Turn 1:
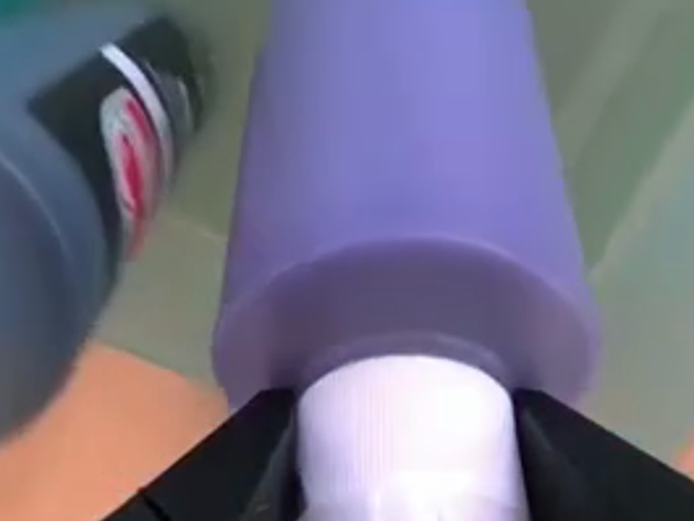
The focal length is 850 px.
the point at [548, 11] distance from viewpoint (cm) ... 22
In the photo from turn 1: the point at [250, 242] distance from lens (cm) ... 11
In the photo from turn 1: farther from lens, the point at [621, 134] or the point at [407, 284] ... point at [621, 134]
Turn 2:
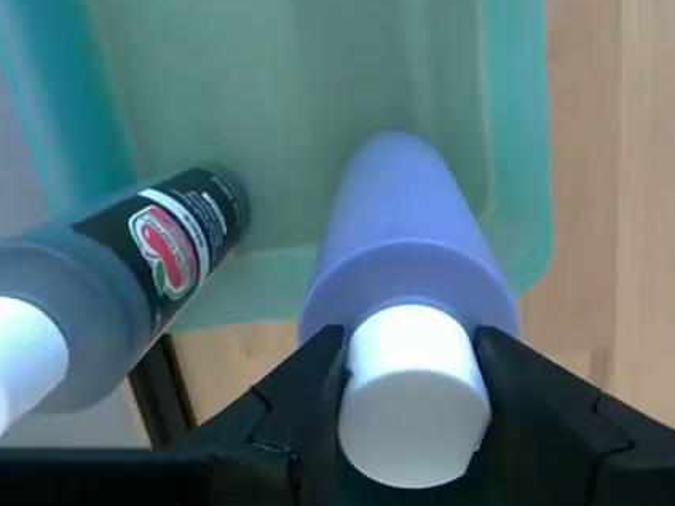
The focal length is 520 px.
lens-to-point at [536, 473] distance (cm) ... 7
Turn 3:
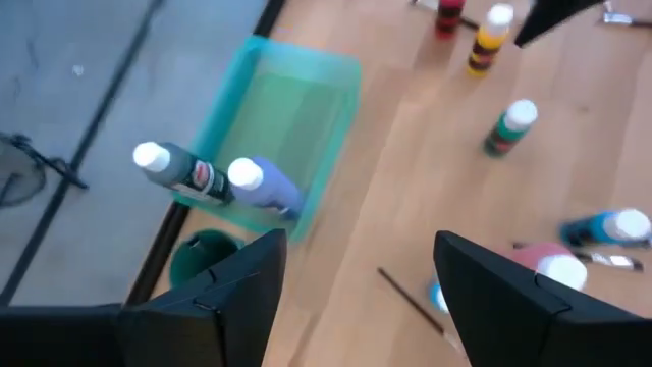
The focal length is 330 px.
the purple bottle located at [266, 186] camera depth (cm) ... 33
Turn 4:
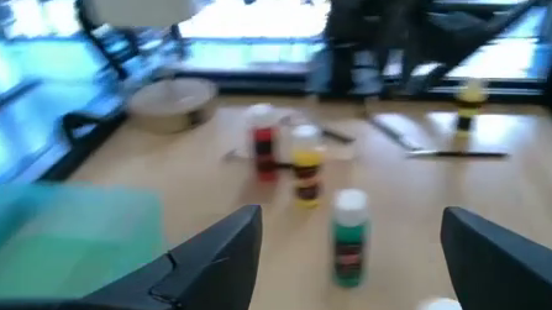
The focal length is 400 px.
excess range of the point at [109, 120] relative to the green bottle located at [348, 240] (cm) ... 31
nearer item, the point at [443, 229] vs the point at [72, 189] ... point at [443, 229]
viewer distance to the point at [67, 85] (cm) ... 299
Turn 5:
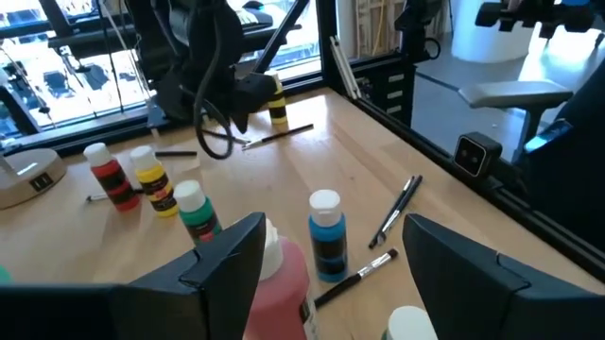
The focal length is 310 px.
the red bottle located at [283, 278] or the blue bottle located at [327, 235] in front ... red bottle
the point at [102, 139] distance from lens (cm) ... 63
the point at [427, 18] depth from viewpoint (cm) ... 74
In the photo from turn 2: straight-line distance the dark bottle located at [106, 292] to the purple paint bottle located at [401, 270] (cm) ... 8
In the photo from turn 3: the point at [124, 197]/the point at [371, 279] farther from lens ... point at [124, 197]
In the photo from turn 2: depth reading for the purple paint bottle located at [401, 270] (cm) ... 10
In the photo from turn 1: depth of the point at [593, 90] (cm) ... 23
